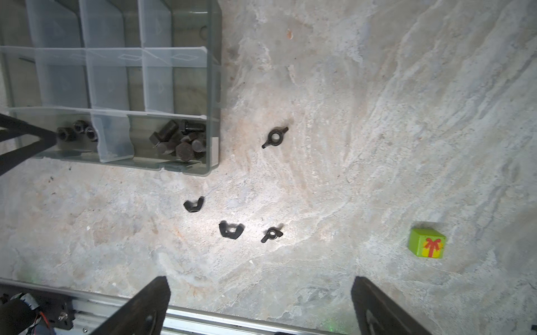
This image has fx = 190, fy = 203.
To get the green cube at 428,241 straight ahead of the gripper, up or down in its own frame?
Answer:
down
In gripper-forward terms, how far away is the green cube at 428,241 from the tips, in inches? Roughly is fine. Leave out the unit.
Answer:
5
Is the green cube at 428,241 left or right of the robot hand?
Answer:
right
